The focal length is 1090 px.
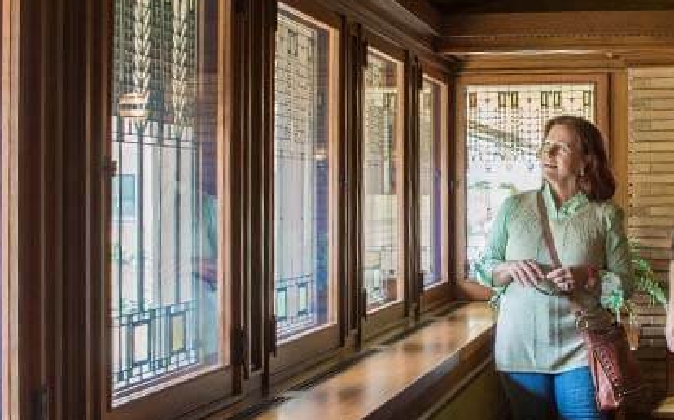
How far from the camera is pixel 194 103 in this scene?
2.80 m

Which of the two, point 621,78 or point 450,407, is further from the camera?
point 621,78

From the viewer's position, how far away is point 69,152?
2186mm

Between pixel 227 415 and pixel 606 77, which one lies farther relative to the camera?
pixel 606 77

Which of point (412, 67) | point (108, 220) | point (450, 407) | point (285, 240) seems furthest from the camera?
point (412, 67)

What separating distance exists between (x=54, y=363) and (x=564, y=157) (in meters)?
1.99

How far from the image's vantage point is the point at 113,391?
243 cm

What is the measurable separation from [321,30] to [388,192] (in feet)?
3.62

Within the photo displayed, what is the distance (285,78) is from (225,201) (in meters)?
0.69

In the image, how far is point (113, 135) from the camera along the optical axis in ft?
7.81

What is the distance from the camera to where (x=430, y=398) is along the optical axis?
12.3 ft

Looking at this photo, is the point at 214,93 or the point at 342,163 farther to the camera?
the point at 342,163

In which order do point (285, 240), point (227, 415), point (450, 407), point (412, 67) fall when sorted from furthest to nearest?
point (412, 67)
point (450, 407)
point (285, 240)
point (227, 415)

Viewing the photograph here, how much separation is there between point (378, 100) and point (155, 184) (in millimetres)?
2174

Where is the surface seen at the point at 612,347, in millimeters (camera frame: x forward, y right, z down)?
(3515, 904, 453)

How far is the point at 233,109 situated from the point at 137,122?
484mm

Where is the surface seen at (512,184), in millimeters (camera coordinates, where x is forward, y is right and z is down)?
(5776, 936, -135)

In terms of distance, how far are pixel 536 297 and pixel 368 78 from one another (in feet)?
4.37

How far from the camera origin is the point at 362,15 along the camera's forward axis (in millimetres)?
4150

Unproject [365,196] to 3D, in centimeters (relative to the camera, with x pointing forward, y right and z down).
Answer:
(434, 12, -6)

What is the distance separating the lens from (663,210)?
5.52 meters

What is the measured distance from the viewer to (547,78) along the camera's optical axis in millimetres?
5799

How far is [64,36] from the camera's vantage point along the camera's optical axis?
2.18m
